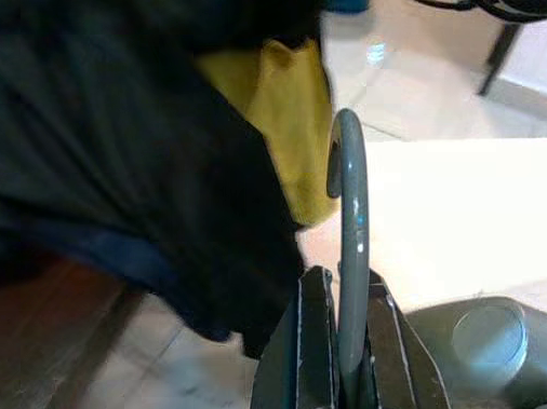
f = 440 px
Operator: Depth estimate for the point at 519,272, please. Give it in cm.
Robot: 103.1 centimeters.
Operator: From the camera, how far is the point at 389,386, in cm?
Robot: 6.6 centimeters.
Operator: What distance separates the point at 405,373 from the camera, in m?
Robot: 0.068 meters.
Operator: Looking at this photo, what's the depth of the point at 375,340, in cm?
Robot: 7.3 centimeters.
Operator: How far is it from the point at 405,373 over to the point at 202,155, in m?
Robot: 0.206 meters.
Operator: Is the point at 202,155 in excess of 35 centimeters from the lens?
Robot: No.
